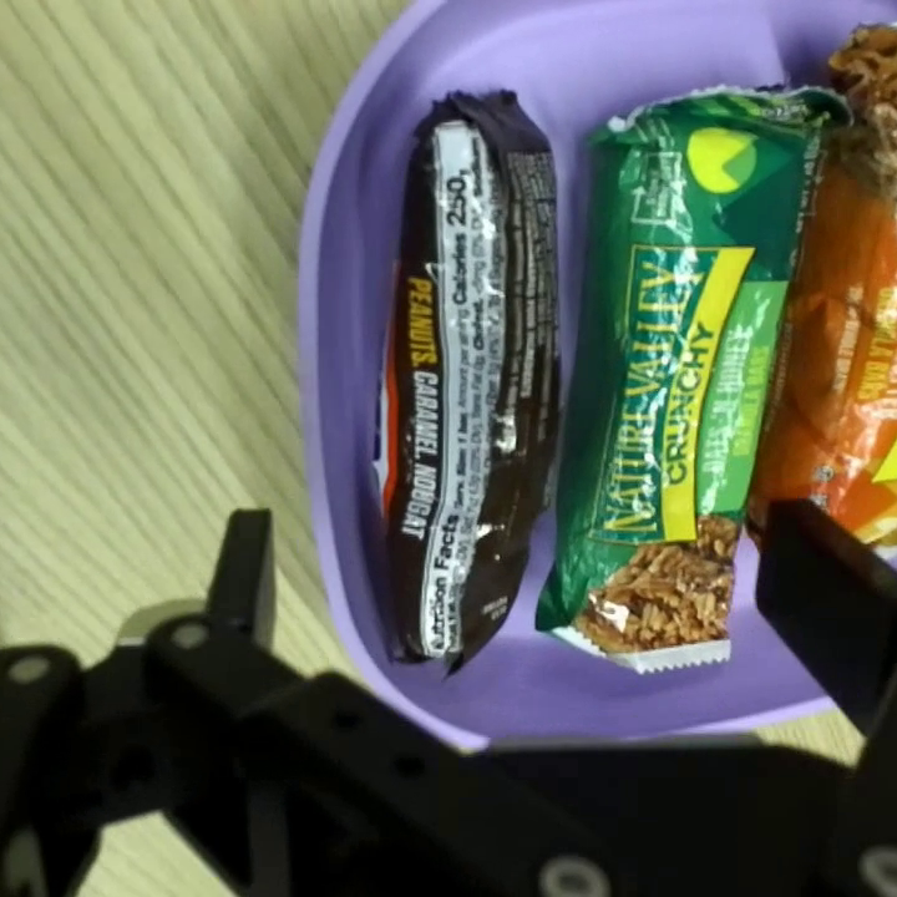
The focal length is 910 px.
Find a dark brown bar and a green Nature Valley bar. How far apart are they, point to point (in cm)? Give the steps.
Dark brown bar: pixel (471, 374), depth ~ 18.4 cm
Green Nature Valley bar: pixel (668, 386), depth ~ 19.1 cm
Difference across the image ~ 4.2 cm
Depth difference = 19.1 - 18.4 = 0.7 cm
Total distance = sqrt(difference across the image**2 + depth difference**2) = sqrt(4.2**2 + 0.7**2) = 4.3 cm
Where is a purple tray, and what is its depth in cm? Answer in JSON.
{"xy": [339, 550], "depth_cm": 19.7}
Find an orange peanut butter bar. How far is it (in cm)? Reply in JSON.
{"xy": [875, 300], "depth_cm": 19.2}
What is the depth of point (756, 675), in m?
0.237
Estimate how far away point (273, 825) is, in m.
0.094
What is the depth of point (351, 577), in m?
0.200
